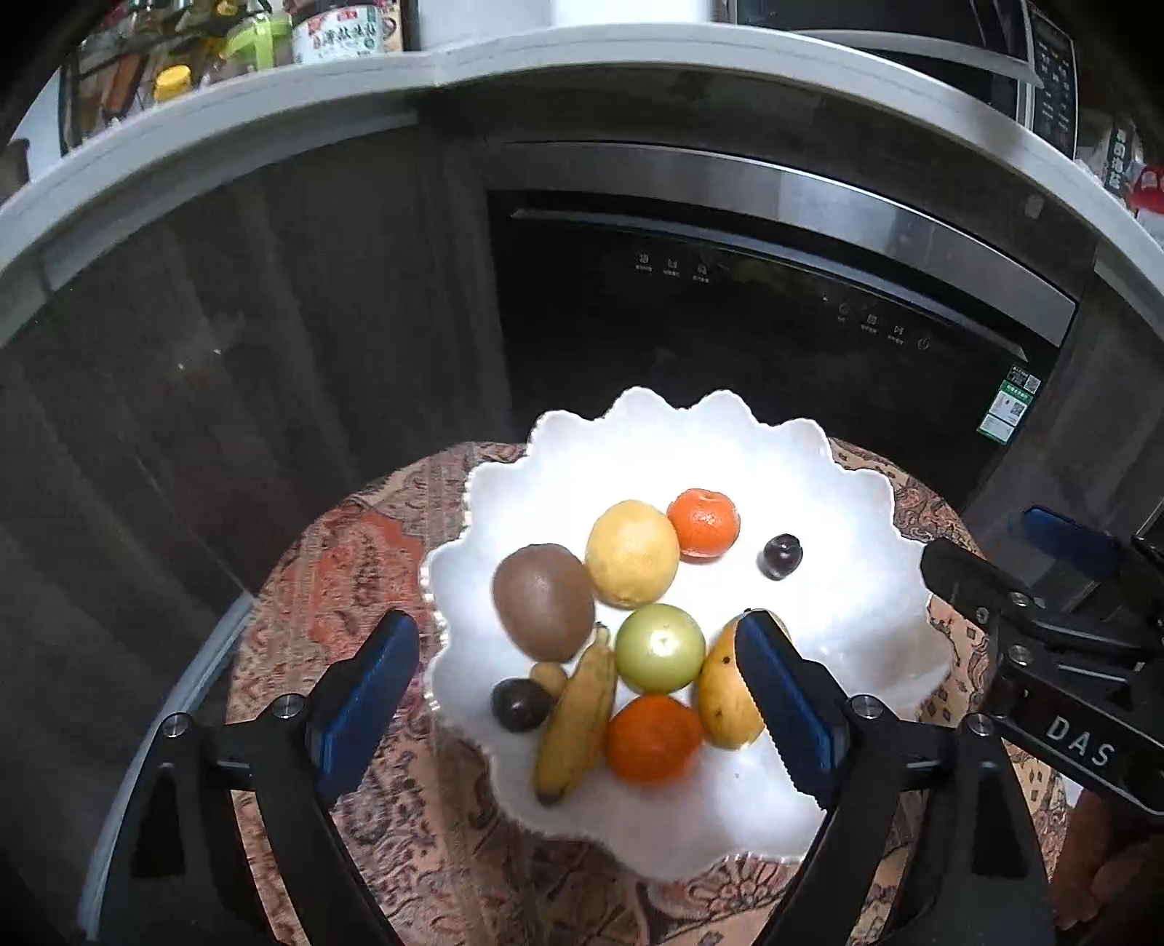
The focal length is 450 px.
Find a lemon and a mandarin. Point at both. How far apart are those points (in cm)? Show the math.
Lemon: pixel (631, 554), depth ≈ 23.1 cm
Mandarin: pixel (704, 522), depth ≈ 25.8 cm
Offset across the image ≈ 4.9 cm
Depth offset = 25.8 − 23.1 = 2.7 cm
Total distance = √(offset across the image² + depth offset²) = √(4.9² + 2.7²) = 5.6 cm
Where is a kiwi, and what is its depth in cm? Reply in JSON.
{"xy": [543, 601], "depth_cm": 21.3}
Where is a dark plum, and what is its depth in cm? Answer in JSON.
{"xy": [783, 557], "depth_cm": 25.2}
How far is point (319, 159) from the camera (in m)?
0.241
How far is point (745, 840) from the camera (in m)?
0.140
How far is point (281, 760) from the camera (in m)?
0.054
